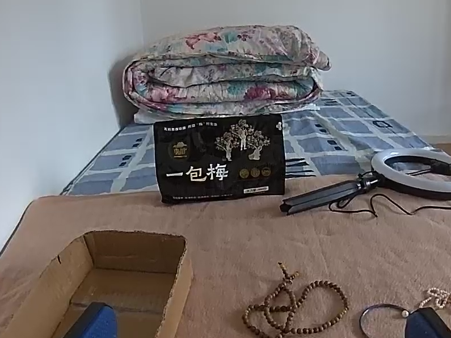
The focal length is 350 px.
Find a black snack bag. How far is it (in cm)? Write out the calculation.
Position in the image: (206, 158)
Edges: (155, 162), (284, 153)
Size in the image = sqrt((284 - 155)**2 + (162 - 153)**2) = 129 px
Physical size ~ 23.5 cm
Distance from the camera = focal length * physical size / size in the image = 350 * 23.5 / 129 = 63.8 cm
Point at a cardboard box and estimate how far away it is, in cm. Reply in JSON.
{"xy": [140, 274], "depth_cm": 46.1}
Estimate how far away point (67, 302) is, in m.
0.40
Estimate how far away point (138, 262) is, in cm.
46.0
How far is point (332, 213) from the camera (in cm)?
59.7
